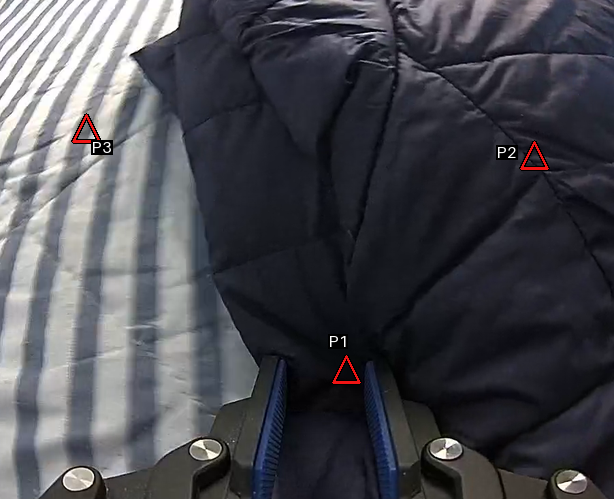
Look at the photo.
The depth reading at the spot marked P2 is 8.2 centimeters.
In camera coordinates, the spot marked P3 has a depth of 16.9 centimeters.
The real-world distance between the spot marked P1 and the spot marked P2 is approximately 6.8 centimeters.
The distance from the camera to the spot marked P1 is 10.3 centimeters.
